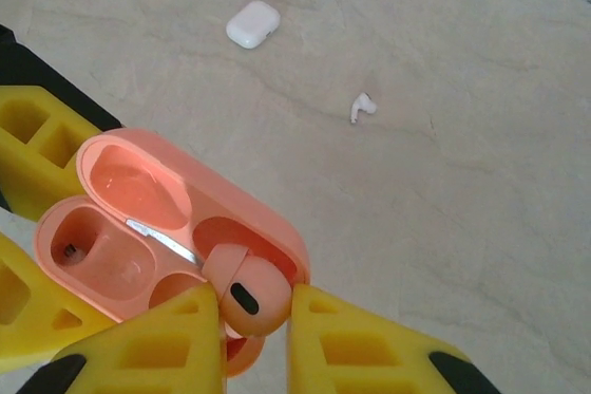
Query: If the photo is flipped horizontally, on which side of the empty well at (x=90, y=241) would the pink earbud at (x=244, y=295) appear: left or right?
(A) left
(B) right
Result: A
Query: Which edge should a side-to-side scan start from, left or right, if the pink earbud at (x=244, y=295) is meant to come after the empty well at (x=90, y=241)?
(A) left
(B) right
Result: A
